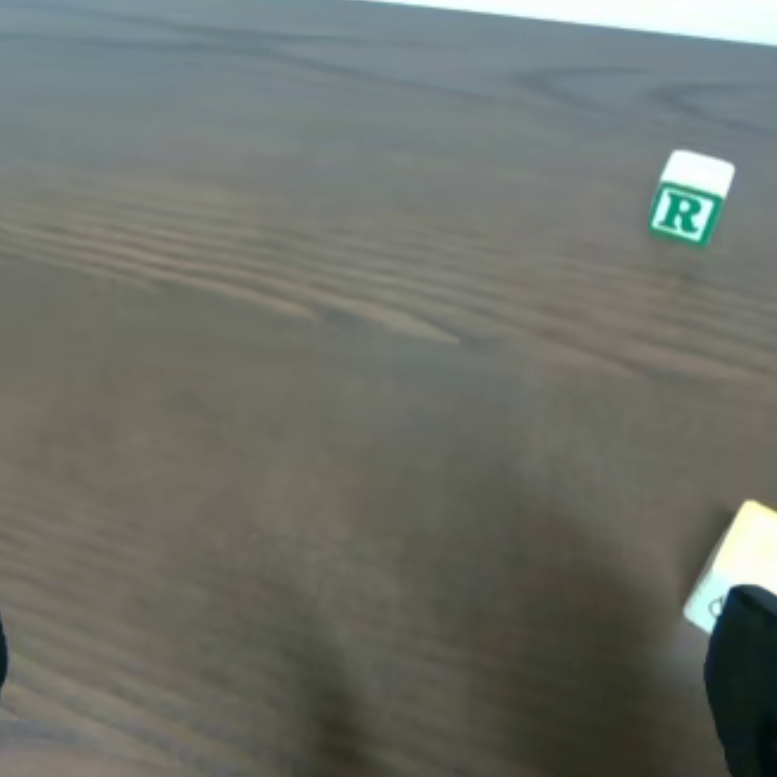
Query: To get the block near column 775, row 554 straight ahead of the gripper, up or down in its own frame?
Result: It's down in the gripper's frame.
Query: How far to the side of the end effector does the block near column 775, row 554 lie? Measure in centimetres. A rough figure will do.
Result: Estimate: 12 centimetres to the right.
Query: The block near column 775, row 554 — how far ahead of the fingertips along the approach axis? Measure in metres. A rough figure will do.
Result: 0.10 metres.
